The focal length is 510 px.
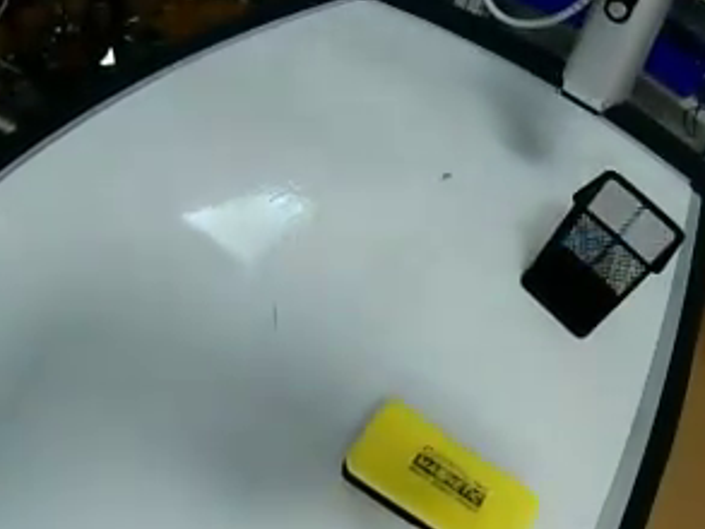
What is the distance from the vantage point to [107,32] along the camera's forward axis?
1.835 m

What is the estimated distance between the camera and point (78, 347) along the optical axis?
0.300m

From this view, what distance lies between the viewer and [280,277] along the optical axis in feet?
1.174

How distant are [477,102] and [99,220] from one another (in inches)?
16.67

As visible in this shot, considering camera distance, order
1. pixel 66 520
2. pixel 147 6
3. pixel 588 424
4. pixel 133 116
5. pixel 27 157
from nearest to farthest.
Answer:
pixel 66 520, pixel 588 424, pixel 27 157, pixel 133 116, pixel 147 6

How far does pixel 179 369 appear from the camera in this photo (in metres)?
0.301

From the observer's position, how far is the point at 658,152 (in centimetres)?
62.4

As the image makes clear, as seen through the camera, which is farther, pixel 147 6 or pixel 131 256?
pixel 147 6

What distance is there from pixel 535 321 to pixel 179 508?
285mm

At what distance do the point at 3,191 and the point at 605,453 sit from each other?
0.545 m

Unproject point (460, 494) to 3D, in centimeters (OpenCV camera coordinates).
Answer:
(5.8, 12.3, 25.0)

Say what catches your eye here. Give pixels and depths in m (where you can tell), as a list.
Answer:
- held probe (619,25): 0.298 m
- mesh holder (602,251)
- eraser (441,484): 0.252 m

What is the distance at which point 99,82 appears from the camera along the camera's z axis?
49.7cm

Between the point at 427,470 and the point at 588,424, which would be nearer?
the point at 427,470

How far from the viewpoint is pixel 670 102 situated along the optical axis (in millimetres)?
1831

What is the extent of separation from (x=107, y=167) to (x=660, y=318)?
515mm

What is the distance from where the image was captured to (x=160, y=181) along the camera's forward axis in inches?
15.96

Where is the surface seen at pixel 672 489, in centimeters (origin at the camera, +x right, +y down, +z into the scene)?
(90.8, 59.5, 112.1)
